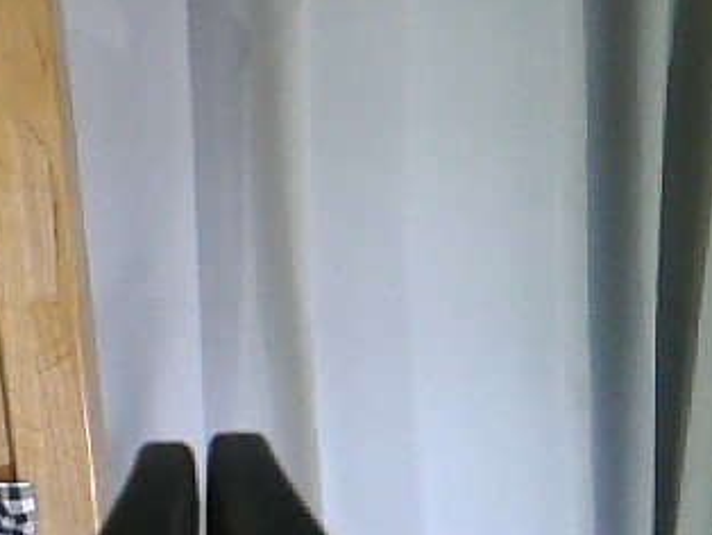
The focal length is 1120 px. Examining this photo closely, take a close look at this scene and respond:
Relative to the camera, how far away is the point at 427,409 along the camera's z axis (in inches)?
37.38

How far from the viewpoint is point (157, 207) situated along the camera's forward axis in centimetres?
91.0

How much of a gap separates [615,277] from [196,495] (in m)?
0.956

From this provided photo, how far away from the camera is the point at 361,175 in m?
0.882

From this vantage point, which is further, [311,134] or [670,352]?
[670,352]

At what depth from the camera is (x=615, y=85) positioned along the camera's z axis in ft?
3.198

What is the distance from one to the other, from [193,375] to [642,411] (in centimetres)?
40.8

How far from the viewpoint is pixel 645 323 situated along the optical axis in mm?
1033

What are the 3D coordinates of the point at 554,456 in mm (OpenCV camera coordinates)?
(159, 154, 959)

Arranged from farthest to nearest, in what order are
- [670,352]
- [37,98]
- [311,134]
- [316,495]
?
[670,352], [316,495], [311,134], [37,98]

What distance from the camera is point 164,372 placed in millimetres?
942

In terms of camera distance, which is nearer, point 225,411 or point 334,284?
point 334,284

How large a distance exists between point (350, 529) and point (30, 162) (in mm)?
396

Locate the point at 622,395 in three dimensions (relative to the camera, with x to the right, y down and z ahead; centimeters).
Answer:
(23.5, 11.4, 106.4)

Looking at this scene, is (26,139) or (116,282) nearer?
(26,139)

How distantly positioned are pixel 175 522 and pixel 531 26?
2.672 feet

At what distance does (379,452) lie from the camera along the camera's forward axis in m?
0.934

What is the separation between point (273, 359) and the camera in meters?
0.906

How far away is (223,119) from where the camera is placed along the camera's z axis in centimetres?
89.2

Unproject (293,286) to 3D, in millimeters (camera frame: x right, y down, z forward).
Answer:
(-47, 15, 862)

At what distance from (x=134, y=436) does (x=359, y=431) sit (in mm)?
191

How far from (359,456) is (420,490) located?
0.241ft

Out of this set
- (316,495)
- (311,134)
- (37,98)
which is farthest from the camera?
(316,495)
